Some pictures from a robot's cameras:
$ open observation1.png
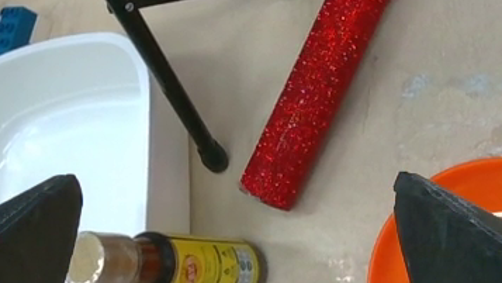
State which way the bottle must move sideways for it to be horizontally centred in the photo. Right
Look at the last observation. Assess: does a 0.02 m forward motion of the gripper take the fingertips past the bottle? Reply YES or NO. NO
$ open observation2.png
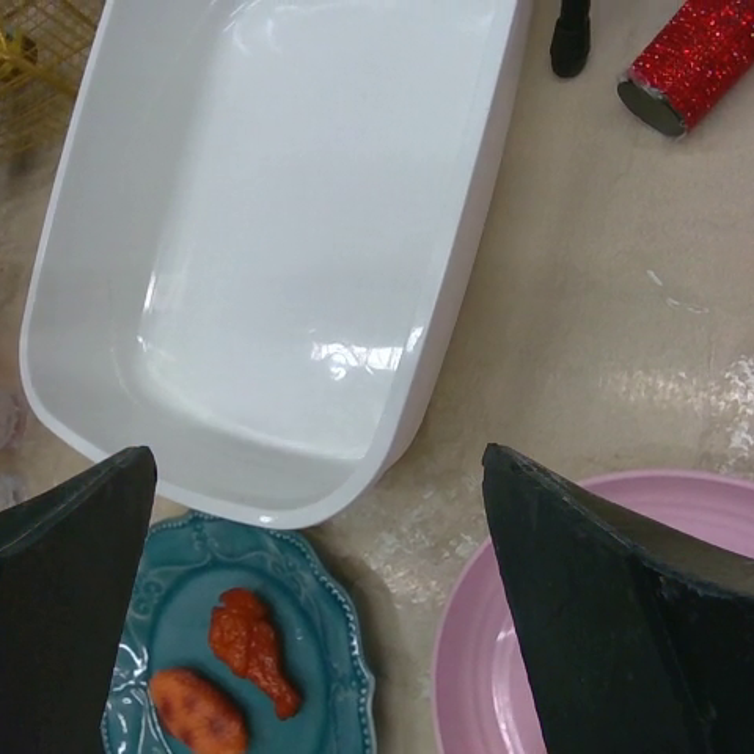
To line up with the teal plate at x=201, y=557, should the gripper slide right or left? Left
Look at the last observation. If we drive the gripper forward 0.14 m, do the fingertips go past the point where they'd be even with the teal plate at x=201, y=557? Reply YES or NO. YES
